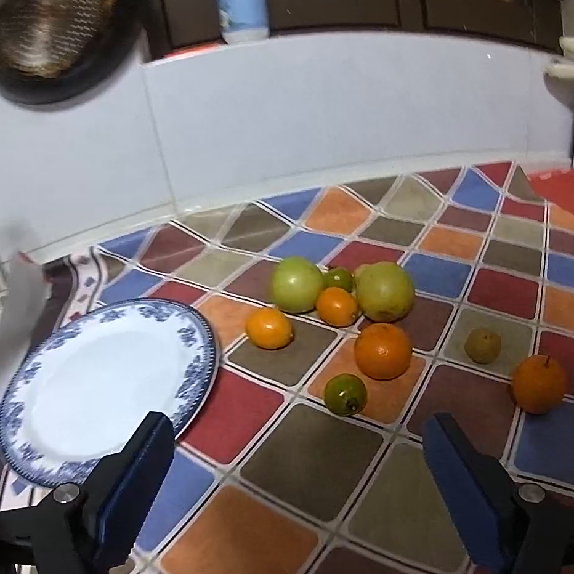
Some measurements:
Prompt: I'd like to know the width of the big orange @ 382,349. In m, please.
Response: 0.040 m

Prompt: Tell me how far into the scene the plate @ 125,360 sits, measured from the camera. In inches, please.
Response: 12.3 in

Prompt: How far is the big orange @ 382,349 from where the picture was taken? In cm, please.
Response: 25.1 cm

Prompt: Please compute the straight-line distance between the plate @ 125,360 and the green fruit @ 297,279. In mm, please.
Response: 168 mm

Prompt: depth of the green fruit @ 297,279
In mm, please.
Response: 316 mm

